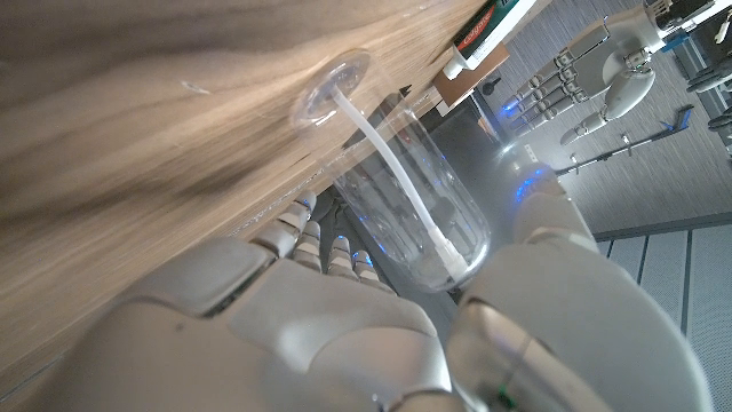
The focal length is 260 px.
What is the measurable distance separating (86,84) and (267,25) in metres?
0.053

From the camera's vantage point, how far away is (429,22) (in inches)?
7.68

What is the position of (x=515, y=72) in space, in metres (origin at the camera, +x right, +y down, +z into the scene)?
(1.131, -1.027, 1.997)

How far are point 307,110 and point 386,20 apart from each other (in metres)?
0.065

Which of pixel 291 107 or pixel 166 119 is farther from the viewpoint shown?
pixel 291 107

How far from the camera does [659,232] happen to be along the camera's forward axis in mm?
1883

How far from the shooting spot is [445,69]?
1.020 feet

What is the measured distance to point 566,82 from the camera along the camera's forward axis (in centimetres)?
41.5

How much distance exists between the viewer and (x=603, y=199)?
2.029 m

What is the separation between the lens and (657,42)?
1.103 ft

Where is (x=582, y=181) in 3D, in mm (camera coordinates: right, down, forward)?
(1708, -251, 2058)

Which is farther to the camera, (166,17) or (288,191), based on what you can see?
(288,191)

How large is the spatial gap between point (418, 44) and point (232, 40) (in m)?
0.176

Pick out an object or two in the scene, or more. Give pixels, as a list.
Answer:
- clear bottle (418,206)

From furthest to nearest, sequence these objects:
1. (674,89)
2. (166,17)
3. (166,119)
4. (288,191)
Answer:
1. (674,89)
2. (288,191)
3. (166,119)
4. (166,17)

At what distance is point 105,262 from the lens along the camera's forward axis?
0.494ft

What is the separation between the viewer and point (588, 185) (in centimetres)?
204.5

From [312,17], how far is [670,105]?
2.328m
